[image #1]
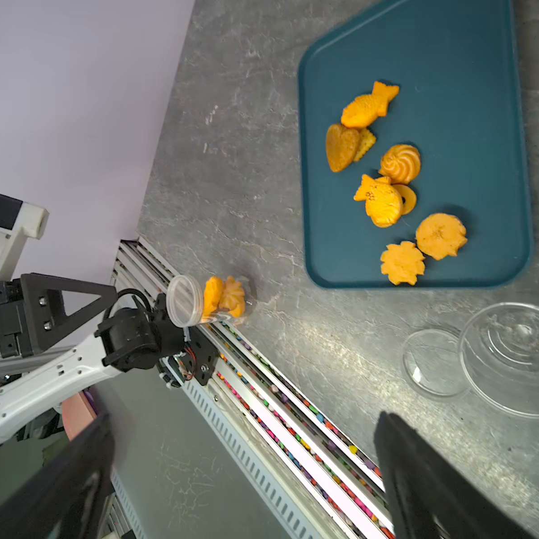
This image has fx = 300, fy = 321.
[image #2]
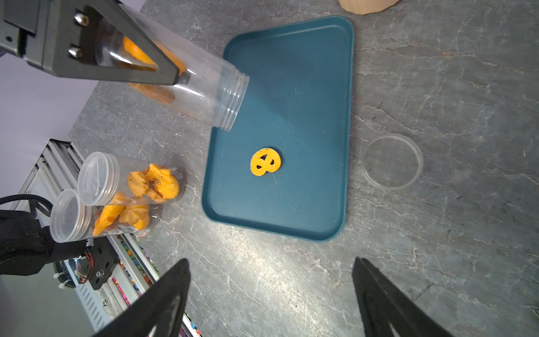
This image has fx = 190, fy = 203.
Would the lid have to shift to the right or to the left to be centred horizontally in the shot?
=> Left
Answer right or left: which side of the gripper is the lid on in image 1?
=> Left
